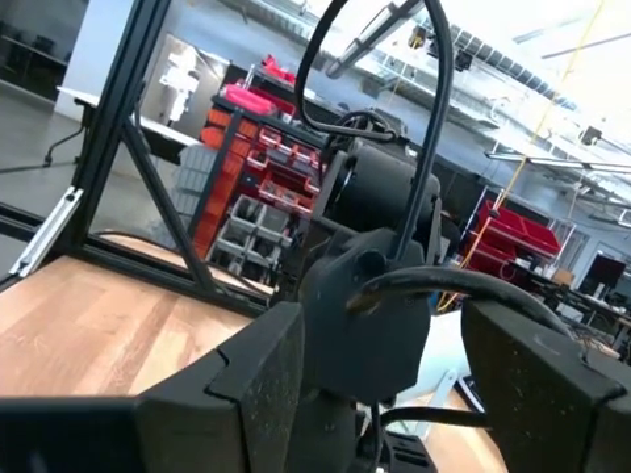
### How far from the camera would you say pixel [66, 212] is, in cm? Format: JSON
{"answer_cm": 63.0}

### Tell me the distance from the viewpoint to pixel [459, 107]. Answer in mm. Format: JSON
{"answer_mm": 4759}

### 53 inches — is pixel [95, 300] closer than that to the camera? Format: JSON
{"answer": true}

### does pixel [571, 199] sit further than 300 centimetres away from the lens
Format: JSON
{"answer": true}

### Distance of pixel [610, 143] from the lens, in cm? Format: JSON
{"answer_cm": 474.0}

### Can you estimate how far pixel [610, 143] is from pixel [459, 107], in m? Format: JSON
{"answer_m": 1.862}

